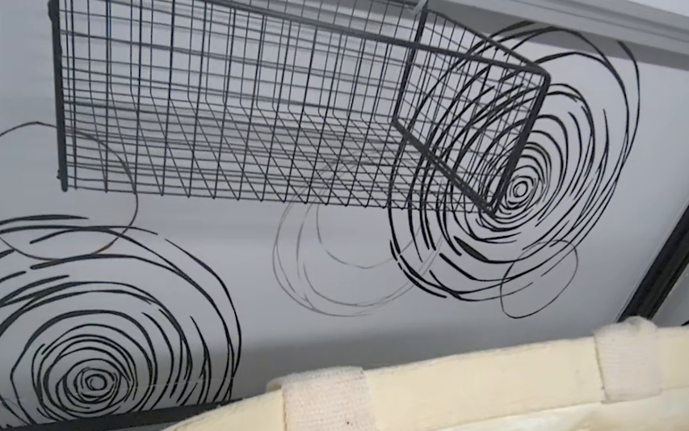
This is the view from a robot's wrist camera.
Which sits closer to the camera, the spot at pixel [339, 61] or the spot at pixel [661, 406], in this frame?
spot at pixel [661, 406]
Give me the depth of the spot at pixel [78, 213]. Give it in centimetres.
46.3
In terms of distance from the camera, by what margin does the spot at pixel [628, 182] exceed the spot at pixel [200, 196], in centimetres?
21.0
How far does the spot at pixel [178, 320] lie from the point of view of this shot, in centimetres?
54.2
